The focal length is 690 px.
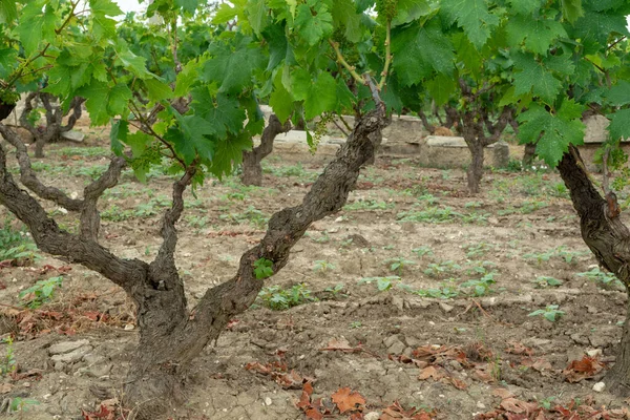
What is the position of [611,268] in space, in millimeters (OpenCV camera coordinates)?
(1356, 266, 3176)

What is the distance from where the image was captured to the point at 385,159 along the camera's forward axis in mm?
15023

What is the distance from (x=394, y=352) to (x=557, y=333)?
106 centimetres

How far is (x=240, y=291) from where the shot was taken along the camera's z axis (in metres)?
3.11

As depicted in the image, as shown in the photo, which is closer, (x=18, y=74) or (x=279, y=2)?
(x=279, y=2)

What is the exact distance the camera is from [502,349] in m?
3.87

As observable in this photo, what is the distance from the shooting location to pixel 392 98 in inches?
100

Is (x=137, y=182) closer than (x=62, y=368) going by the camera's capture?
No

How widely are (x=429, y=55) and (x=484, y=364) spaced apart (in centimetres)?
194

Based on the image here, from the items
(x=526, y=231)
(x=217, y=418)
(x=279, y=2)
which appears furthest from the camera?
(x=526, y=231)

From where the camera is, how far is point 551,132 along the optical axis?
2439mm

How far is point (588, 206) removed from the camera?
320 centimetres

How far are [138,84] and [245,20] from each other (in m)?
0.53

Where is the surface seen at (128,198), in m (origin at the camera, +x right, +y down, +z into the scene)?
(-2.30, -0.14, 8.56)

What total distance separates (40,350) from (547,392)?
2626mm

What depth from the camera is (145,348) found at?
3.10 metres

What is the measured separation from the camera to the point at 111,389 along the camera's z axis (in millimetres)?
3156

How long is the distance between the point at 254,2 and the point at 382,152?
45.2 ft

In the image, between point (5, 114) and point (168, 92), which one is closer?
point (168, 92)

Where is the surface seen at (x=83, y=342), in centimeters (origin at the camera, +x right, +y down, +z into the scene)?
(-127, 73, 380)

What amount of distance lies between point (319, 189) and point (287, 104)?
37cm

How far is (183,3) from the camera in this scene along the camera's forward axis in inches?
94.3

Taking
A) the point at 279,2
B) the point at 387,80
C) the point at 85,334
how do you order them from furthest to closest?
the point at 85,334, the point at 387,80, the point at 279,2
